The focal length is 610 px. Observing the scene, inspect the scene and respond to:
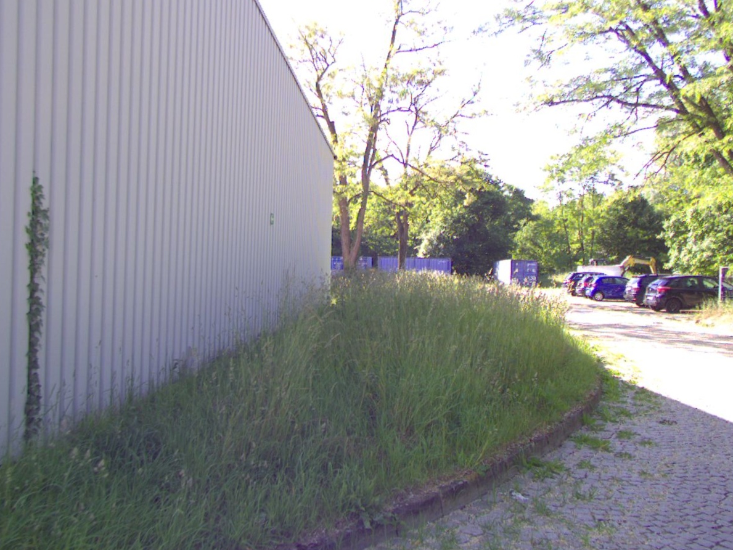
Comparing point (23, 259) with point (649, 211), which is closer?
point (23, 259)

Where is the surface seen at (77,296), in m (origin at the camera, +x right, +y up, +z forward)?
(-2.11, -0.15, 4.28)

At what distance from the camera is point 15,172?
3.61m

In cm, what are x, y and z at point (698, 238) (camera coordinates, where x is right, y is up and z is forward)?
(2693, 291, 5311)

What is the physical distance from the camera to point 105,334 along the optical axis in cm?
471

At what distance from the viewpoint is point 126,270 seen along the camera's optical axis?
5.08m

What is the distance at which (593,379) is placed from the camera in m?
8.50

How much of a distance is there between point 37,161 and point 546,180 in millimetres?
74581

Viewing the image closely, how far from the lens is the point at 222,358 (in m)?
6.39

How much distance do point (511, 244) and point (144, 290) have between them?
73540 millimetres

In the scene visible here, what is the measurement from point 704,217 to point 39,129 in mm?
56975

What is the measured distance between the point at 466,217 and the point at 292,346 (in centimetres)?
6841

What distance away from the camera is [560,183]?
75.4 metres

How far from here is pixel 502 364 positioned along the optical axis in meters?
6.57

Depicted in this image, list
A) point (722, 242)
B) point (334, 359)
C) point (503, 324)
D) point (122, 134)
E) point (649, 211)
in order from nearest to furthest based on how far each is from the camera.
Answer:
point (122, 134) → point (334, 359) → point (503, 324) → point (722, 242) → point (649, 211)

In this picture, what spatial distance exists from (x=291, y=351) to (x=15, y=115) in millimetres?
2938

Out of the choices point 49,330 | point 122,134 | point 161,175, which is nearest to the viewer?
point 49,330

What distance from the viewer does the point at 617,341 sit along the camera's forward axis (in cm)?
1493

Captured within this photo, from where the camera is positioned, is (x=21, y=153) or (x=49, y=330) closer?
(x=21, y=153)

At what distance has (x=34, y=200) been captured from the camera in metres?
3.75

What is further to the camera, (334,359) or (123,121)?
(334,359)

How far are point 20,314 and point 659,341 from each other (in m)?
14.4

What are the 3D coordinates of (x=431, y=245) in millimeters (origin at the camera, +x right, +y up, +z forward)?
(7584, 3349, 74038)
